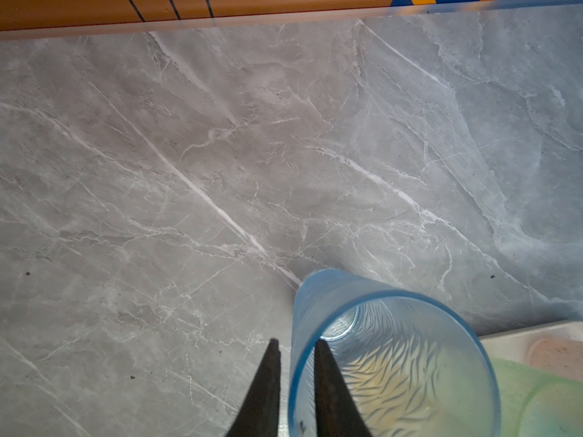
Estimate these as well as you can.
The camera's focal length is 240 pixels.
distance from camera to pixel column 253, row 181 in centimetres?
23.8
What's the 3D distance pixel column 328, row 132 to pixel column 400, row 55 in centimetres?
11.1
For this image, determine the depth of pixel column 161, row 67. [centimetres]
24.1
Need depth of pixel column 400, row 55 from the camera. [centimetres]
25.2
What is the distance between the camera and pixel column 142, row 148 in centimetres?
23.6
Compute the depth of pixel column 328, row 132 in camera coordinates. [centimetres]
24.4
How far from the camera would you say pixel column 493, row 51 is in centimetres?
25.6
